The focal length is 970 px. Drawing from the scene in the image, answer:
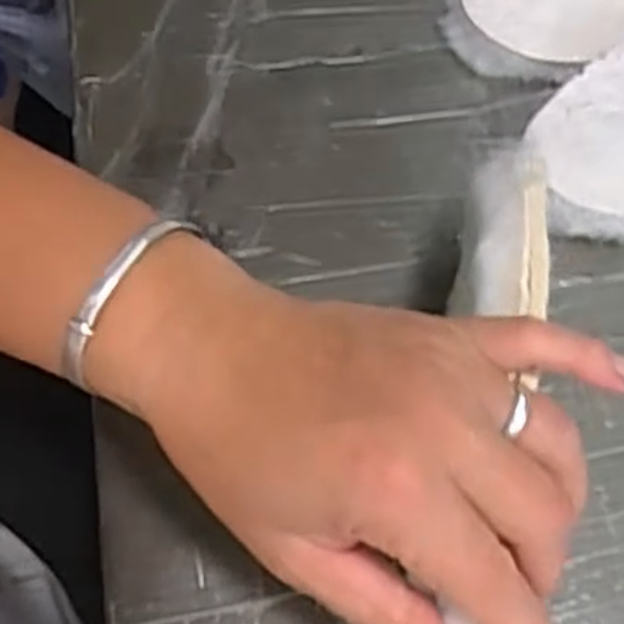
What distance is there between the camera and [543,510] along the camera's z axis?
262 millimetres

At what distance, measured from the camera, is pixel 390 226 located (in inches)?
16.30

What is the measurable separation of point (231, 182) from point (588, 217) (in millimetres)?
153

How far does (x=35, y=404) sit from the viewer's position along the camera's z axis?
470 millimetres

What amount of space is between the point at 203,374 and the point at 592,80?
24.9 centimetres

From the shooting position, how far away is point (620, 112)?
419 millimetres

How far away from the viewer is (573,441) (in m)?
0.270

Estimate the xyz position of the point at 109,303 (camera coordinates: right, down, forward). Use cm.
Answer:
(-5.6, -0.3, 28.1)

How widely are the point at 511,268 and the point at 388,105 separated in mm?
160

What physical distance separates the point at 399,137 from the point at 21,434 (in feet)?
0.728

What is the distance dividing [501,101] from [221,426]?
24.4cm

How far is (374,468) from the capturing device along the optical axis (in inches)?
9.67

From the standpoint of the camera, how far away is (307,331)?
0.278m

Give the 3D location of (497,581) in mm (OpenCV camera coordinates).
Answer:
(50, 71, 257)

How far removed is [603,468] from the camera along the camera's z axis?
1.218 ft

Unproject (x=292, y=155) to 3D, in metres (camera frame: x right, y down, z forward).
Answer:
(-0.008, -0.069, 0.427)

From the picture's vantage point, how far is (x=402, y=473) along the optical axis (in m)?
0.244
